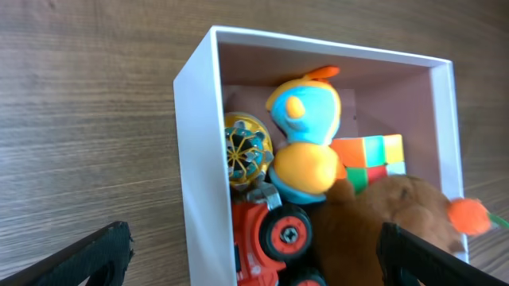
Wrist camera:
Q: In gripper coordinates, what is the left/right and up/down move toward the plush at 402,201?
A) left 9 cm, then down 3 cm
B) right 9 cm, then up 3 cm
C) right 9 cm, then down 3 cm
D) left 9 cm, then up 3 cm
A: C
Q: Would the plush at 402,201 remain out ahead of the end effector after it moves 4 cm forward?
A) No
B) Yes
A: B
